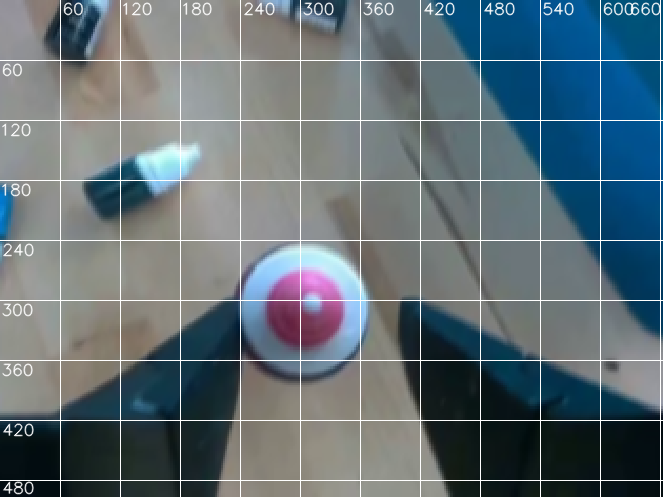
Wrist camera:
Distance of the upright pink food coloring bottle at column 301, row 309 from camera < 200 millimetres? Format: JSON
{"estimate": true}
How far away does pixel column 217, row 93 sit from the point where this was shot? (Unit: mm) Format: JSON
{"estimate_mm": 198}
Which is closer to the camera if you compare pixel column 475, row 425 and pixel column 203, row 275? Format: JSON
{"estimate": "pixel column 475, row 425"}
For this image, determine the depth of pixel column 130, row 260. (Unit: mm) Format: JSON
{"estimate_mm": 181}
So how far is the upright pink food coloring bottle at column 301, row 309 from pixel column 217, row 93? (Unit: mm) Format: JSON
{"estimate_mm": 143}
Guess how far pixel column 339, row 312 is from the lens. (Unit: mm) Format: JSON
{"estimate_mm": 92}
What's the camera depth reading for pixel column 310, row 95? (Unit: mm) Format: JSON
{"estimate_mm": 202}
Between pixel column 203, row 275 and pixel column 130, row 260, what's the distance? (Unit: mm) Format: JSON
{"estimate_mm": 32}
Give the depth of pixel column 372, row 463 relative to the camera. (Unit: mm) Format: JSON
{"estimate_mm": 177}
